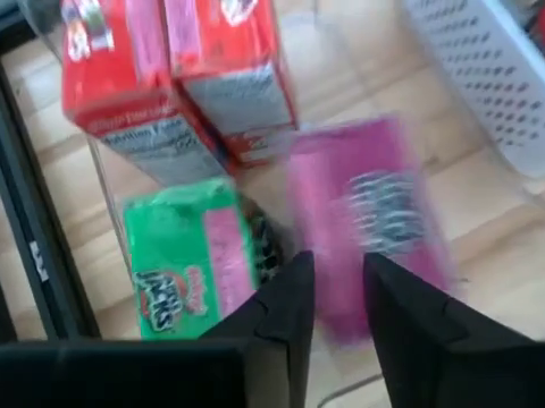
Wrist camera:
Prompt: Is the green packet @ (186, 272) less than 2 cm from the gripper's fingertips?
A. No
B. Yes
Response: A

